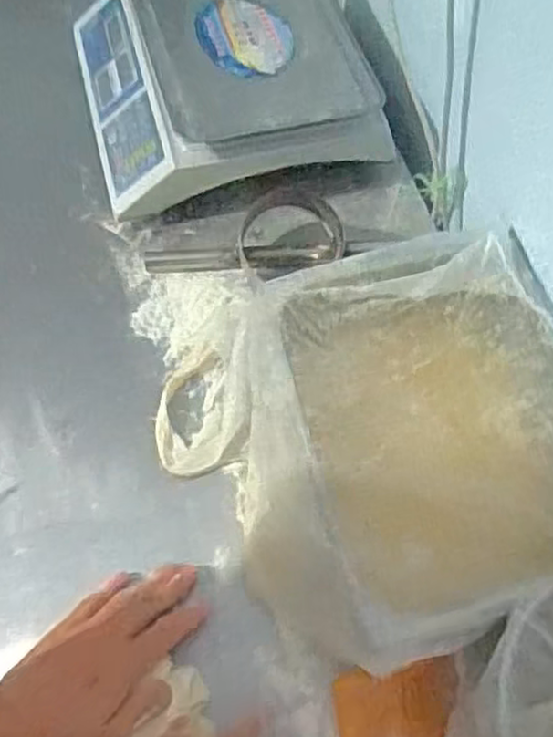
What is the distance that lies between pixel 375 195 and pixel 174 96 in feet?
0.808

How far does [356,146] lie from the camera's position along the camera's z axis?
75.4 centimetres

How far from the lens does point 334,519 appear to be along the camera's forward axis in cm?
56.5

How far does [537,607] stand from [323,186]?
1.574 feet

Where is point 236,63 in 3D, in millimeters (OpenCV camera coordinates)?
(-42, -328, 750)

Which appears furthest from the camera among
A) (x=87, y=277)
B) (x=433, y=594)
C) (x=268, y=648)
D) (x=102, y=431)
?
(x=87, y=277)

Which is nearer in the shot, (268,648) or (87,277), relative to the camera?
(268,648)

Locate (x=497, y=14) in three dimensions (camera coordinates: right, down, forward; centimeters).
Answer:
(21.5, -34.4, 65.9)

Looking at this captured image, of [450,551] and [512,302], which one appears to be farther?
[512,302]

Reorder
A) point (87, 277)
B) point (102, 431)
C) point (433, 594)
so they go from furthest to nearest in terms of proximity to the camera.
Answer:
point (87, 277)
point (102, 431)
point (433, 594)

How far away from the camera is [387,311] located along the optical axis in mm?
659

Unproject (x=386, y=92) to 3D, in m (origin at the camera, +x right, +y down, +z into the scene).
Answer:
(0.114, -0.285, 0.716)

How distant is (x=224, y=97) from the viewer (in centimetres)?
73.7

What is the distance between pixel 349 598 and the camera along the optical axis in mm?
531

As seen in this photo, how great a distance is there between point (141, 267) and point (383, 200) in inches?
11.11

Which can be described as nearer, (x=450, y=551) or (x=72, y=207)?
(x=450, y=551)

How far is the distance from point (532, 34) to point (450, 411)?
375 mm

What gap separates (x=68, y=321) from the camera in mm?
737

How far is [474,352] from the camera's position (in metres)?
0.648

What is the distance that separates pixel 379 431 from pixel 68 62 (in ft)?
2.003

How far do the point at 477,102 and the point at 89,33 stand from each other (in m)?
0.470

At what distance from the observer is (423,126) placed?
734 mm

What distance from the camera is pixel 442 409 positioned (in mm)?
625
